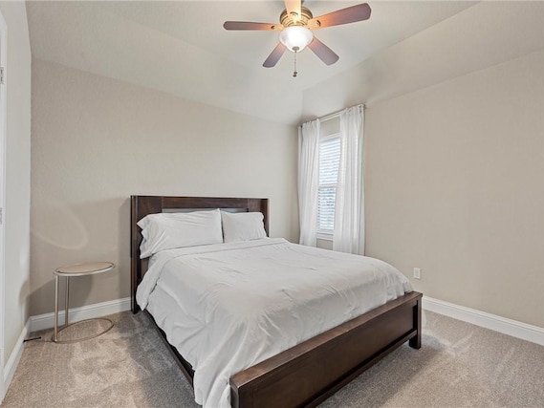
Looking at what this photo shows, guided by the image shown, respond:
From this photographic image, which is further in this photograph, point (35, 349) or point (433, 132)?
point (433, 132)

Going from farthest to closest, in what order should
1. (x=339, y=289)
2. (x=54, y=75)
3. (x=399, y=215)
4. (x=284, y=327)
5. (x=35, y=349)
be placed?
(x=399, y=215) → (x=54, y=75) → (x=35, y=349) → (x=339, y=289) → (x=284, y=327)

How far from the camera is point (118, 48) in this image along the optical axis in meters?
2.67

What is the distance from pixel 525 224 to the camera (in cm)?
233

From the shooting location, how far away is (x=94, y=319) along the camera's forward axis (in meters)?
2.77

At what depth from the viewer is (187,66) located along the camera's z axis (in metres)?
3.03

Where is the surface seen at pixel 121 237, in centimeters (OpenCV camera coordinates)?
(-162, 36, 301)

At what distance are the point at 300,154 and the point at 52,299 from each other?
11.9 feet

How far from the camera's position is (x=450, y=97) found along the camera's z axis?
2796 mm

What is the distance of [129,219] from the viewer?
3038mm

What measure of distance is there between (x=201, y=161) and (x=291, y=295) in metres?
2.51

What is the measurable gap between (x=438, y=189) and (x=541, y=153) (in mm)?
865

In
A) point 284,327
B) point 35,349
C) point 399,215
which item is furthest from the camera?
point 399,215

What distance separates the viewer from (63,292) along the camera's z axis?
8.75ft

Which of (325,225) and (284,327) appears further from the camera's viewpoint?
(325,225)

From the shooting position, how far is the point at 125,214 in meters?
3.02

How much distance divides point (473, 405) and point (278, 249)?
1.80 metres

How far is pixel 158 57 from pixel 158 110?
0.58 meters

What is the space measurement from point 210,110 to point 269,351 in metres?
3.12

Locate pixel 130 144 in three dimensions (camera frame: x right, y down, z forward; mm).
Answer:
(-1541, -646, 3043)

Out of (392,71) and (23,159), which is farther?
(392,71)

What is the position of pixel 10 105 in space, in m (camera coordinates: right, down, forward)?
(-1.66, -0.63, 1.80)

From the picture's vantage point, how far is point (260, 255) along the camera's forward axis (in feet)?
8.27
